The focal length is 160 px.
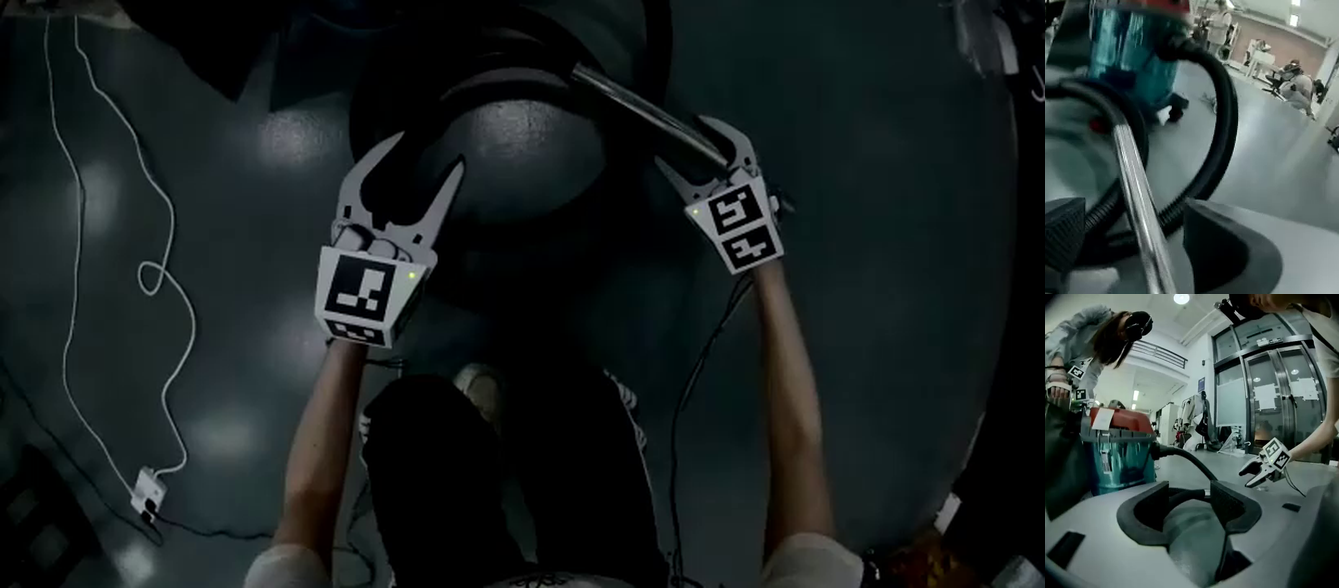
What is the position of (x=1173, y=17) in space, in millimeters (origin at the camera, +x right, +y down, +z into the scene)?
(-25, -320, 340)

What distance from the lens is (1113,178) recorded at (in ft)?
1.114

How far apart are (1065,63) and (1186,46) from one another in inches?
19.88

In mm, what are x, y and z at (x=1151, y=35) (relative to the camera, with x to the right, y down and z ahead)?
(-84, -277, 344)

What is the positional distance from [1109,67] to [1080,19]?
12.31 inches

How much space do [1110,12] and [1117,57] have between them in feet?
0.394

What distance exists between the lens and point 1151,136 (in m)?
0.515

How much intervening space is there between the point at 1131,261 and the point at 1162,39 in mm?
490

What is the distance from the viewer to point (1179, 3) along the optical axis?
336 millimetres

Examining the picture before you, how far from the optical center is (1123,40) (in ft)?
1.093

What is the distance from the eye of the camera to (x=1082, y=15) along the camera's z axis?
0.392 metres

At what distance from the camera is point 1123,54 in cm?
35.6

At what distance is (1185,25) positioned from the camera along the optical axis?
14.89 inches

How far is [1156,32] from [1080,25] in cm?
36.9

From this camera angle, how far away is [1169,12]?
0.326 meters

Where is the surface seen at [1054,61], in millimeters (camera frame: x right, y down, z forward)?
(-522, -335, 430)

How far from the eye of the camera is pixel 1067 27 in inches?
15.32
